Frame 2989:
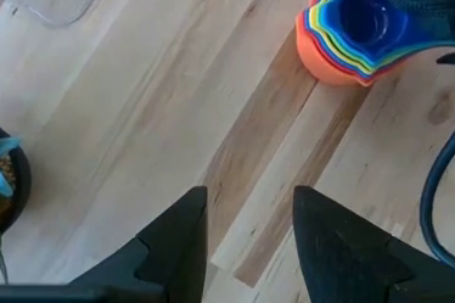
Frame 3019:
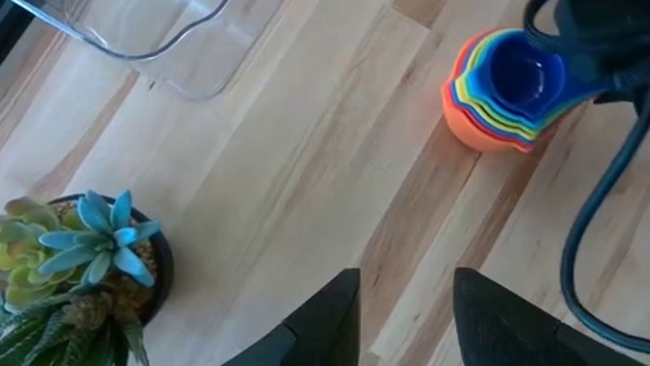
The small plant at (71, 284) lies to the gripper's left.
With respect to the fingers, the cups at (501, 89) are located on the right.
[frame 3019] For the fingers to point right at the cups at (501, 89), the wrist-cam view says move up.
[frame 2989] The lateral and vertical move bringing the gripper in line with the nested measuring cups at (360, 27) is 9.6 cm to the right and 3.2 cm up.
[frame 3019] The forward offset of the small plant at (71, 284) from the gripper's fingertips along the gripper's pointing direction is 12.2 cm.
